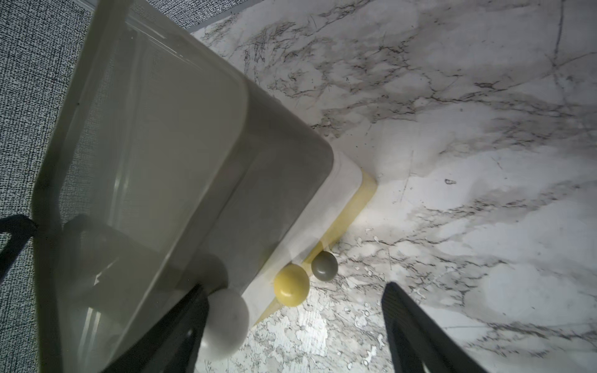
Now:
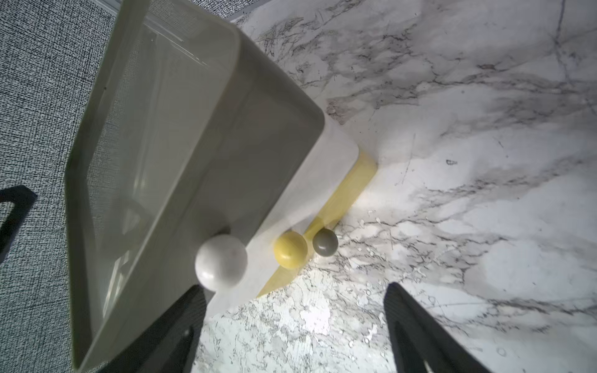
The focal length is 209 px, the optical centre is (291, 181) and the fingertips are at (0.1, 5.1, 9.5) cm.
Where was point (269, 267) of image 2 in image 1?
[266, 298]
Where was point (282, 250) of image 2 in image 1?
[283, 288]
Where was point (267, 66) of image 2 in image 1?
[276, 111]
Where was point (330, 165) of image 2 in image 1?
[335, 196]
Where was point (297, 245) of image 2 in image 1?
[299, 283]
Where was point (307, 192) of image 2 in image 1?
[310, 225]
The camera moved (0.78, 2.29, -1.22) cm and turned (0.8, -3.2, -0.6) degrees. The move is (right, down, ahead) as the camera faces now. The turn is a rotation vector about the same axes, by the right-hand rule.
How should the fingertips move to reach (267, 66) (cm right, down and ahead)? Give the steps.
Same point in image 1: (276, 111)
Lens distortion: small
With the camera's turn undone = (276, 111) rotated by (-0.8, 3.2, 0.6) degrees = (288, 114)
Parallax in y = 114 - 66 = 48 px
Pixels from centre = 114 - 181 = -67 px
Depth = (focal length * move down - pixels from centre * move ahead) / parallax = (209 * 2.29 - (-67) * (-1.22)) / 48 = (478.61 - 81.74) / 48 = 396.87 / 48 = 8.3 cm
Right of the camera: about -0.9 cm
Down from the camera: about -4.2 cm
Offset = (right, down, depth) - fingertips = (-0.9, -4.2, 8.3) - (0.1, 5.1, 9.5) = (-1.0, -9.3, -1.2) cm
Would the fingertips close on that exact spot? no
